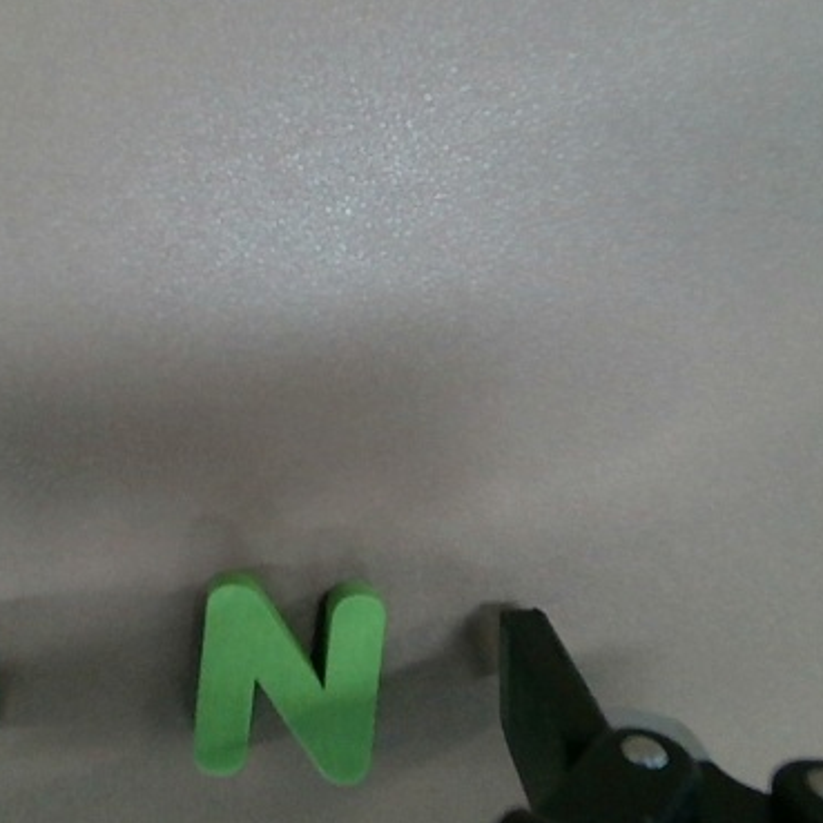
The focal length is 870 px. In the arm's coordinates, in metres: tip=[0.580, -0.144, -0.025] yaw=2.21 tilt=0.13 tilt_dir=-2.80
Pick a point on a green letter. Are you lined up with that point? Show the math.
Green letter: pixel (248, 645)
Spot straight below the gripper: (249, 623)
Error right in the picture ≈ 0.000 m
Error up in the picture ≈ 0.004 m
Picture right, in the arm's axes = (cos(yaw), sin(yaw)) = (cos(2.21), sin(2.21)) = (-0.597, 0.803)
Picture up, in the arm's axes = (-sin(yaw), cos(yaw)) = (-0.803, -0.597)
Move = error right × picture right + error up × picture up = 0.000 × (-0.597, 0.803) + 0.004 × (-0.803, -0.597) = (-0.003, -0.002) m
Target = tip + move = (0.580, -0.144) + (-0.003, -0.002) = (0.577, -0.146) m
Distance to move = √((-0.003)² + (-0.002)²) = 0.004 m
Lined up (within 0.02 m)? 0.004 < 0.02, so yes
